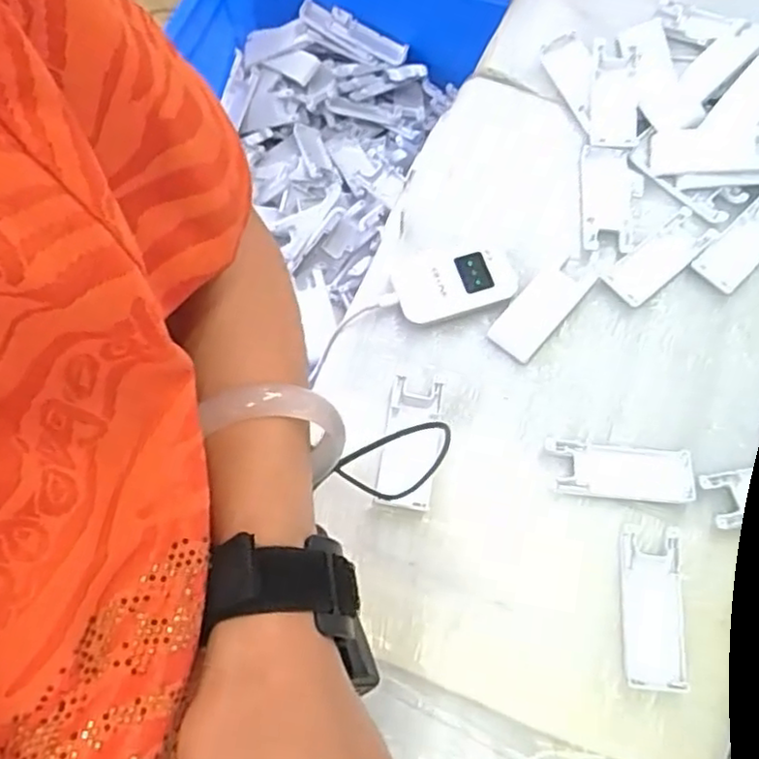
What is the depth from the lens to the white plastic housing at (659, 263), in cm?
57.4
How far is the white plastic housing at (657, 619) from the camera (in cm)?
47.2
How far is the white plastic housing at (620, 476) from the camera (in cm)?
50.6
